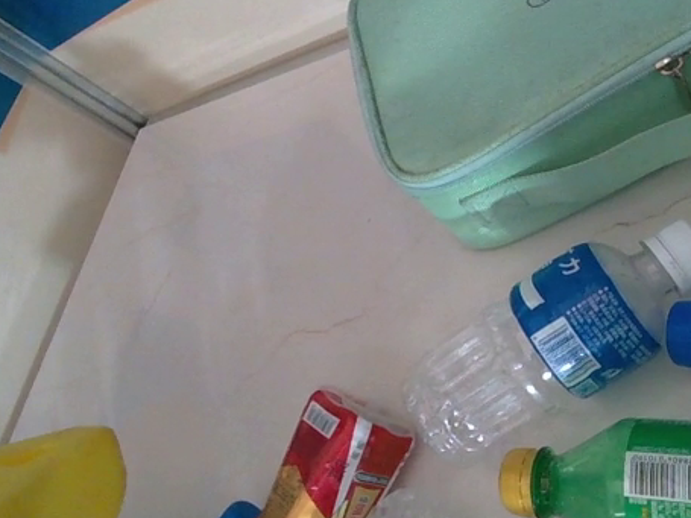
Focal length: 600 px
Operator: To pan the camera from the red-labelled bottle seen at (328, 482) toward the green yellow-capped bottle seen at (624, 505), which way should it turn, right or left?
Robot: right
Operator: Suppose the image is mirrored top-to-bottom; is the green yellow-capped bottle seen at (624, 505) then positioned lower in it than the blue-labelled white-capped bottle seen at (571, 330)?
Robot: no
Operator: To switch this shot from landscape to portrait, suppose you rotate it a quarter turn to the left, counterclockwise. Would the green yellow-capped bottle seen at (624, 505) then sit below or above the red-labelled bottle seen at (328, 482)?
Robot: above
